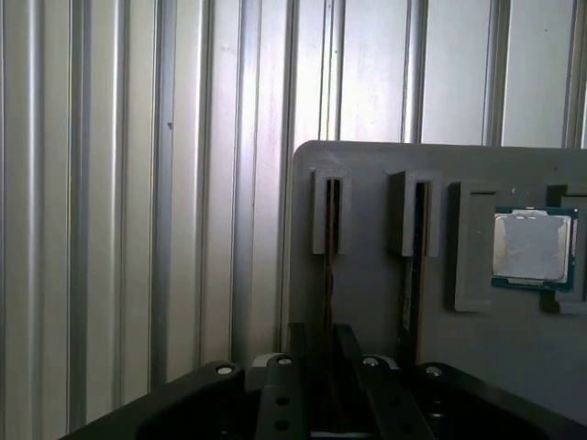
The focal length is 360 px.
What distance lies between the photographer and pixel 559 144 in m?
0.171

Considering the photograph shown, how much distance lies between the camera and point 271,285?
0.174 meters

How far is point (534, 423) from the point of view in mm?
77

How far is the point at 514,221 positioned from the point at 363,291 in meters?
0.073

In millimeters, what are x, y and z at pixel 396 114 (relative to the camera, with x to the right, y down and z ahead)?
(48, -52, 171)

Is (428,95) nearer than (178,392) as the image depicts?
No

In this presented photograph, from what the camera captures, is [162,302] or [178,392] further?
[162,302]

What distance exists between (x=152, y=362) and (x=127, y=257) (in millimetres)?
53

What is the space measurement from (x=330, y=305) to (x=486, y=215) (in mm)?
79

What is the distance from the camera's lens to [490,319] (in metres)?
0.169

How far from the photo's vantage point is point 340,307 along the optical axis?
0.168 meters

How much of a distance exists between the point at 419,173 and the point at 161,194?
0.384 ft

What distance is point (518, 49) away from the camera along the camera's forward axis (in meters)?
0.170

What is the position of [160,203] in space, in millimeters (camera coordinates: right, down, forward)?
(-64, -10, 173)

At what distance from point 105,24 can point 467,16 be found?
0.171 meters

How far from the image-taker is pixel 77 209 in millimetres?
172

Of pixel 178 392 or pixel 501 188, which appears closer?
pixel 178 392

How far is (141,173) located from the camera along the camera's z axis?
172 millimetres

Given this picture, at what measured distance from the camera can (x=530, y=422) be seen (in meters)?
0.078

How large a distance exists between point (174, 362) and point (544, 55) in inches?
9.09

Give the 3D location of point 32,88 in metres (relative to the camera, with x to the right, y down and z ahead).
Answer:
(-0.124, -0.064, 0.170)
